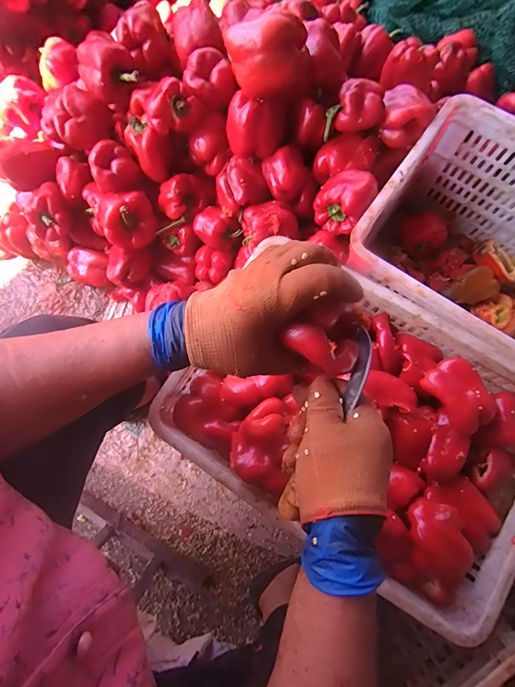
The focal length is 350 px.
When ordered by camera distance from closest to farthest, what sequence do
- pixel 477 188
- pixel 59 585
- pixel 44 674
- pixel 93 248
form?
pixel 44 674 → pixel 59 585 → pixel 477 188 → pixel 93 248

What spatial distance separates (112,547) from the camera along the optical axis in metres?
0.724

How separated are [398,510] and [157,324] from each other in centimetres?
42.9

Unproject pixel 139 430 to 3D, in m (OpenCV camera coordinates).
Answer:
(-0.261, 0.192, 0.778)

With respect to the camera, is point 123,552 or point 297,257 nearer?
point 297,257

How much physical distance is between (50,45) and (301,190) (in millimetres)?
620

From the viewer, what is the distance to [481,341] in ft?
1.650

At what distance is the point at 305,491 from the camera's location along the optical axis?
0.253 metres

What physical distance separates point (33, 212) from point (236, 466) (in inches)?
25.54

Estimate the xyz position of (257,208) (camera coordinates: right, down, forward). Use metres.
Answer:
(0.001, -0.240, 0.625)

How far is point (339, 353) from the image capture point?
0.282m

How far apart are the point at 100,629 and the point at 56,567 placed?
0.051m

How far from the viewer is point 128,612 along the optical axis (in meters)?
0.241

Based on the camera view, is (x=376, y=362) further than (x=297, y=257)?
Yes

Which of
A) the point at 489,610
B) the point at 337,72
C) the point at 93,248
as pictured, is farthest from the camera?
the point at 93,248

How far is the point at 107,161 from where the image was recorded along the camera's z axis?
2.120 feet

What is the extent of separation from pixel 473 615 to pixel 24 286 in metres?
1.058

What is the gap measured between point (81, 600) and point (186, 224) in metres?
0.627

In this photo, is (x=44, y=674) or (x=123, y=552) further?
(x=123, y=552)

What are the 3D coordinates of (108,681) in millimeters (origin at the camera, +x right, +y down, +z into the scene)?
(-88, 200, 208)

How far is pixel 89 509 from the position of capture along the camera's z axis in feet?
2.380

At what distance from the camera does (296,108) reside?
0.592m

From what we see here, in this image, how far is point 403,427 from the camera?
20.12 inches
